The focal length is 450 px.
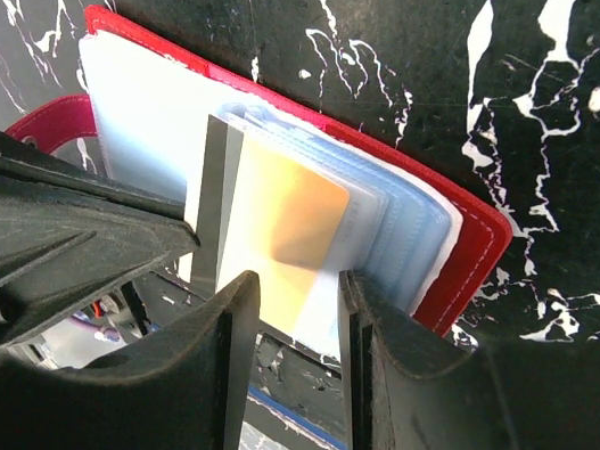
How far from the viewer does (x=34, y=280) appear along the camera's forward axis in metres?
0.167

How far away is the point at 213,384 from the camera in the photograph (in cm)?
8.3

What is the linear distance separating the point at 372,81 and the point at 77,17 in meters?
0.127

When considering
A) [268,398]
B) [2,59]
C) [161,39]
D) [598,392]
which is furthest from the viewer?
[268,398]

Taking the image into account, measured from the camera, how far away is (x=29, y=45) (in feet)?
0.678

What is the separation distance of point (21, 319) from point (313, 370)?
0.130 meters

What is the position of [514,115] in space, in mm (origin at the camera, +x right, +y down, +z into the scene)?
(48, -24, 97)

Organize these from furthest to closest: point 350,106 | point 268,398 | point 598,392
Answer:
point 268,398, point 350,106, point 598,392

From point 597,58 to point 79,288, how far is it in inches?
6.91

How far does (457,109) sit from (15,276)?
15.0 centimetres

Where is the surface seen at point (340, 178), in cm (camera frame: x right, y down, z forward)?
(1.1, -1.3, 12.4)

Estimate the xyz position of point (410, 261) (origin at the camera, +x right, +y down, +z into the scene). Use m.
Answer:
(0.031, 0.010, 0.125)

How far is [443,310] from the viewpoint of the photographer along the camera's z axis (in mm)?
132

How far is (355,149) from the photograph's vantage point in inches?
4.89

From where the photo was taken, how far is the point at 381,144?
12.2 centimetres

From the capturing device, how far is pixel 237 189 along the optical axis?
0.149 meters

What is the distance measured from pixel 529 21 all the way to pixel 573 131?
0.025 meters

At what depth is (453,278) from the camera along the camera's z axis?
12.3 centimetres

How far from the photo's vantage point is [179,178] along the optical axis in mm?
170

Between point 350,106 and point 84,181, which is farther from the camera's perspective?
point 84,181

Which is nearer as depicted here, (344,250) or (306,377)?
(344,250)
